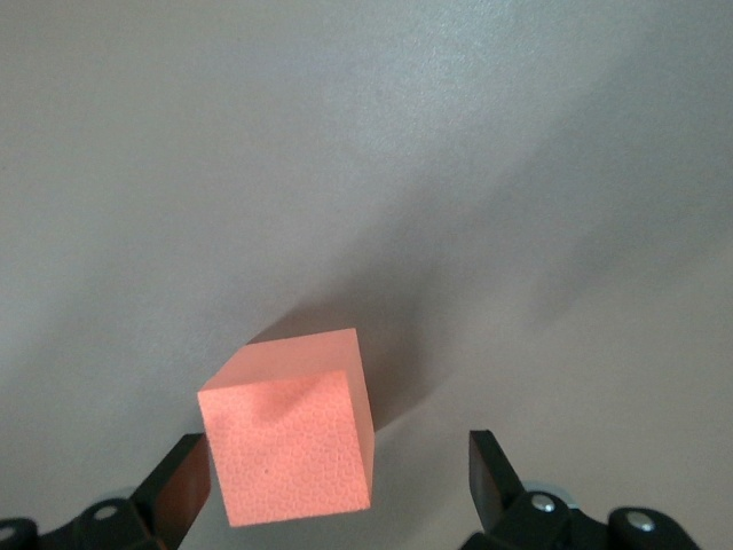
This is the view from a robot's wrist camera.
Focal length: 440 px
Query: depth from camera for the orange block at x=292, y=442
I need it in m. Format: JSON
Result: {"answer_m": 0.171}
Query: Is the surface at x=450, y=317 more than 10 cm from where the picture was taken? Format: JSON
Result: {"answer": true}
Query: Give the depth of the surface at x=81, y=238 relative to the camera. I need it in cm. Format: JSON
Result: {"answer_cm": 22.7}
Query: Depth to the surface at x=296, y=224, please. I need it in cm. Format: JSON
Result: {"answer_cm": 22.2}
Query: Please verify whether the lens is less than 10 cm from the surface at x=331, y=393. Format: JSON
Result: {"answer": false}
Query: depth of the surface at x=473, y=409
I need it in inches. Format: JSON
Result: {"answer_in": 9.2}
